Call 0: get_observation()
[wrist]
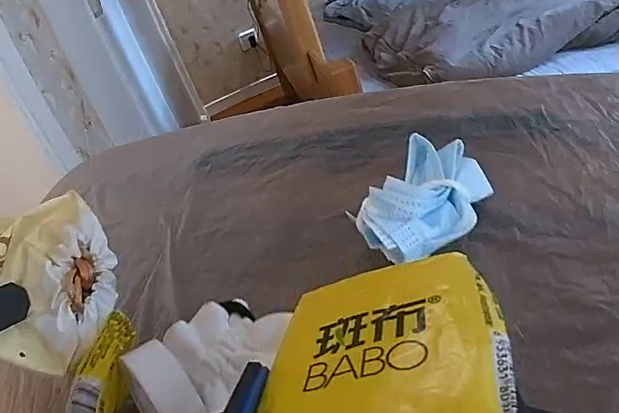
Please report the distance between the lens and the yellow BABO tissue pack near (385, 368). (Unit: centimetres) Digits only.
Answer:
9.9
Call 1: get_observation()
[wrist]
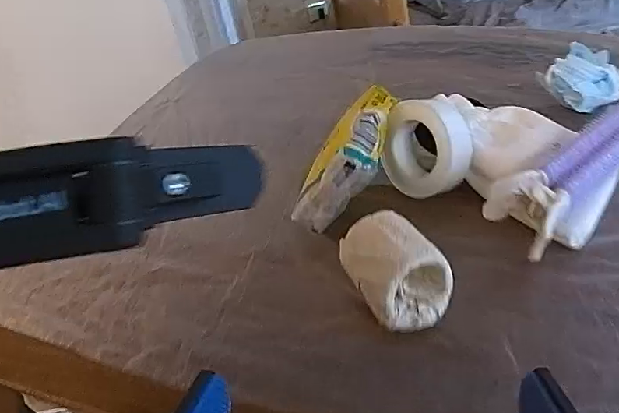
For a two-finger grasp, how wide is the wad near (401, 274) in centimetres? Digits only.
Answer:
3.6
